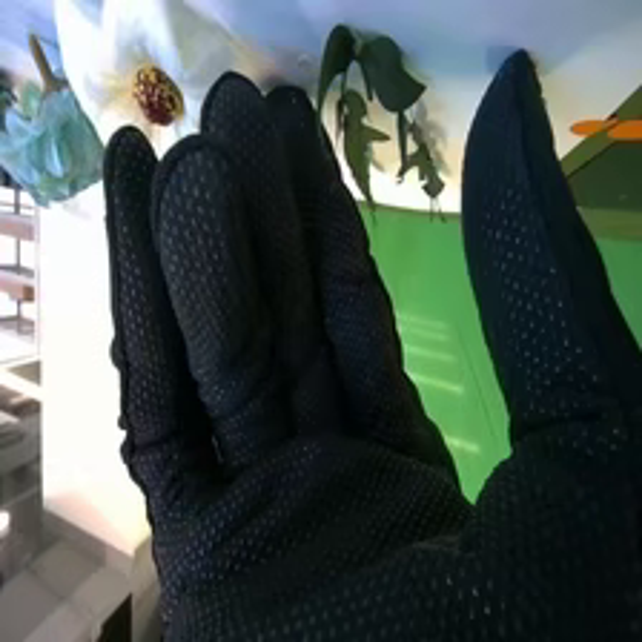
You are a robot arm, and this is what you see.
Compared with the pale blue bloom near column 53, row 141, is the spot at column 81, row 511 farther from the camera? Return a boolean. True
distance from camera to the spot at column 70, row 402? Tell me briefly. Roughly 8.8 feet from the viewpoint.
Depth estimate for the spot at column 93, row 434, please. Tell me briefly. Somewhere near 8.7 feet.
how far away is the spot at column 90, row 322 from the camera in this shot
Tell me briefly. I'd say 8.5 feet.
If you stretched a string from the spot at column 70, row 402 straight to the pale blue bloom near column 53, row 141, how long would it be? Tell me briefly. They're about 10.8 feet apart.
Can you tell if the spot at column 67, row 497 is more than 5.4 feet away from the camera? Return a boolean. True
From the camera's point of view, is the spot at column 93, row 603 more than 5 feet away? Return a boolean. True
